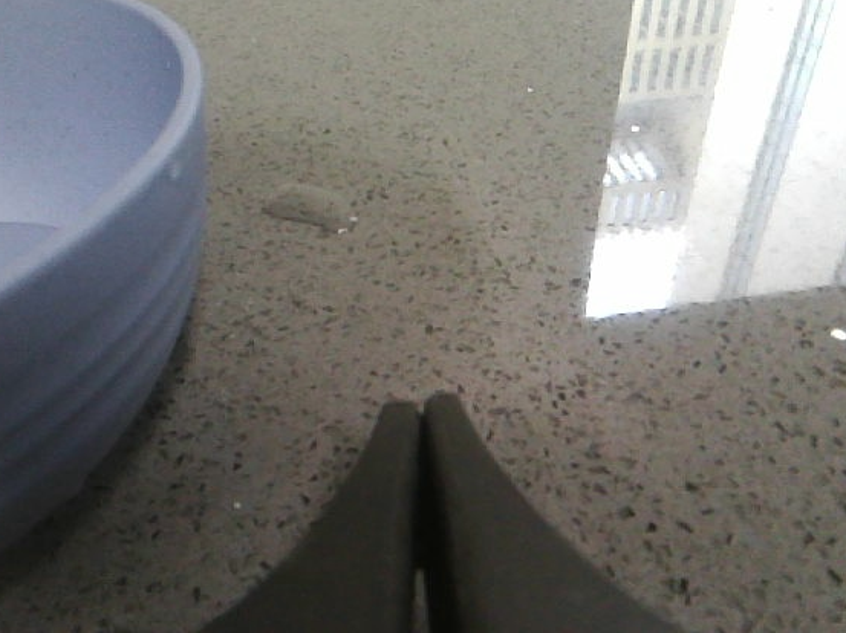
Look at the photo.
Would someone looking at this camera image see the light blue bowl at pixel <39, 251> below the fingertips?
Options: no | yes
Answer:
no
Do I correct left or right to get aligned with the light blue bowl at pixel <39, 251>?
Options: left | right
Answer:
left
